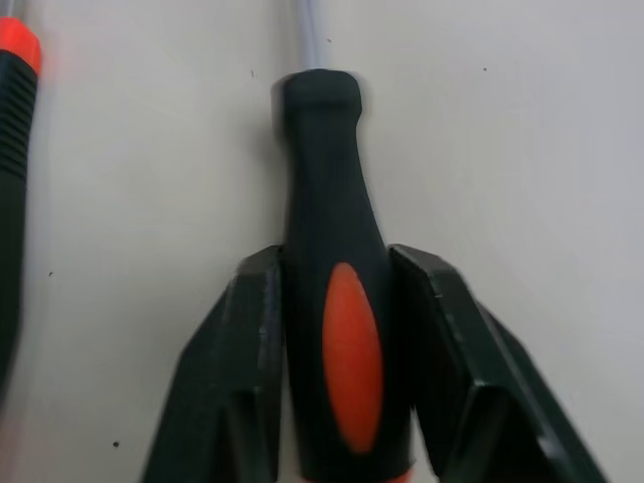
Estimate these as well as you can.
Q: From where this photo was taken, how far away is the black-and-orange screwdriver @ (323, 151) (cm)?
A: Estimated at 9.0 centimetres.
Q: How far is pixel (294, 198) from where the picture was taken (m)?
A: Approximately 0.089 metres.
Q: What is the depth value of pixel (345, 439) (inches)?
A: Close to 2.8 inches.
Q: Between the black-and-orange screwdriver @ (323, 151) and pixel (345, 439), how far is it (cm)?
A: Somewhere around 5.9 centimetres.
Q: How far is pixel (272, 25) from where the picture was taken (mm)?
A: I'd say 116 millimetres.
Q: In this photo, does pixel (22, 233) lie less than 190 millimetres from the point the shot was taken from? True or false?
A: true
